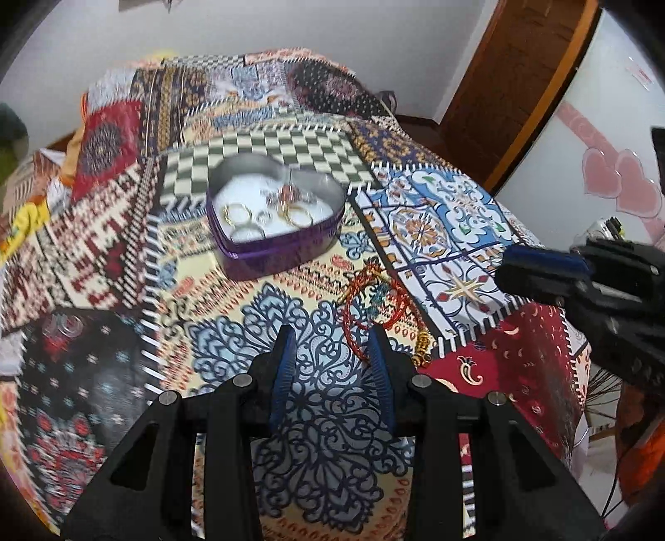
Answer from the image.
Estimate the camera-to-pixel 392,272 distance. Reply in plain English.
That's 184 millimeters.

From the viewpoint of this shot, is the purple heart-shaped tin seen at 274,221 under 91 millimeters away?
no

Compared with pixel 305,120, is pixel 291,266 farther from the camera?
no

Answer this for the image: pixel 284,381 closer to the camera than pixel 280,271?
yes

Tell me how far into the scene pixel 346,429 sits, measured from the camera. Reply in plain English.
I'd say 105 millimeters.

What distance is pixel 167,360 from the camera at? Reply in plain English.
It's about 117 millimeters away.

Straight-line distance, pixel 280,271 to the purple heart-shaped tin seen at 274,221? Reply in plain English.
33 millimeters

